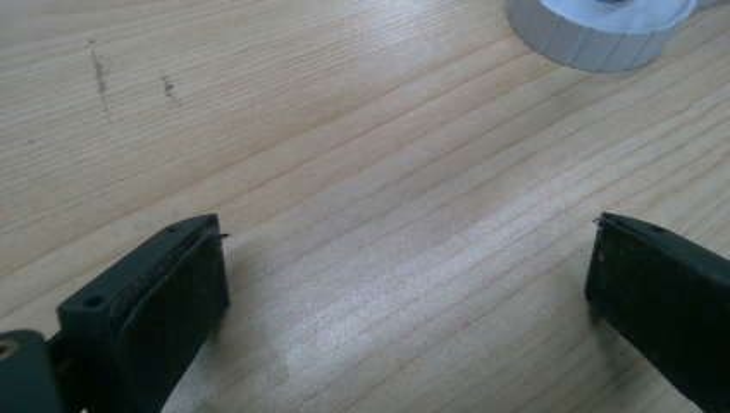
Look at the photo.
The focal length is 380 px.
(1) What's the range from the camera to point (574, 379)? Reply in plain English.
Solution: It's roughly 0.086 meters from the lens.
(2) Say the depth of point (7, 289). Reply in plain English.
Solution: Looks like 0.097 meters.
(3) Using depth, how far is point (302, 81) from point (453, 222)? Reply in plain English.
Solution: Best guess: 0.071 meters.
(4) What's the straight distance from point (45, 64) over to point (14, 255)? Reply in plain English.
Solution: Approximately 0.074 meters.
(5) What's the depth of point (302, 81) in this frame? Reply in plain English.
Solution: About 0.128 meters from the camera.
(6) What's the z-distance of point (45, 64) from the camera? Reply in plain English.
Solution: Point (45, 64) sits about 0.133 meters away.
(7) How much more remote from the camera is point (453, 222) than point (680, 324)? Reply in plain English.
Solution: Point (453, 222) is 0.039 meters farther back.
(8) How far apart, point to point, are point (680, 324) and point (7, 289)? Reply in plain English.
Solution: They're about 0.152 meters apart.
